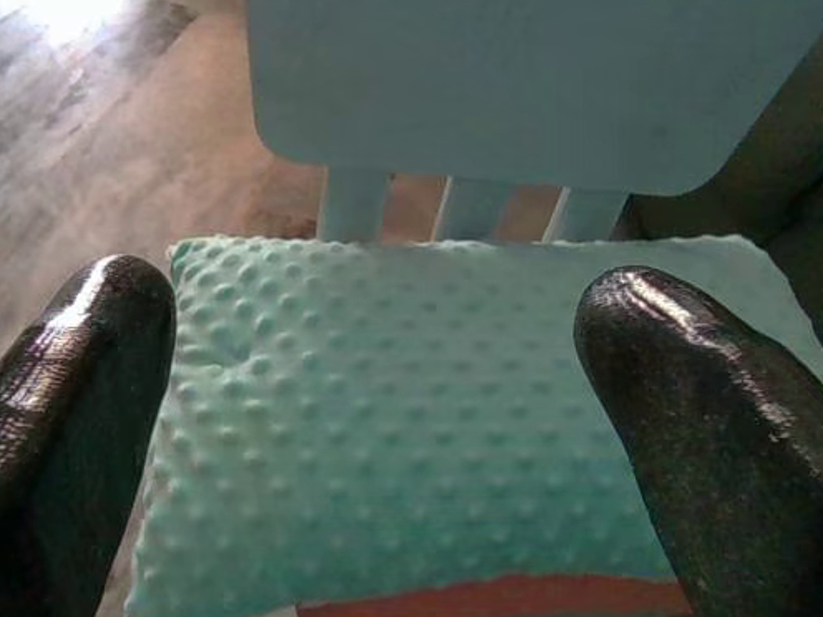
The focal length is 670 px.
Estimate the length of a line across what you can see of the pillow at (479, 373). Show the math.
True span ≈ 21.9 cm
Edges: (479, 242), (481, 581)
Span in pixels = √((481 - 479)² + (581 - 242)²) = 339 px
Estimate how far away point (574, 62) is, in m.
0.445
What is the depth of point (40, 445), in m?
0.062
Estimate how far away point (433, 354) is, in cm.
40.2
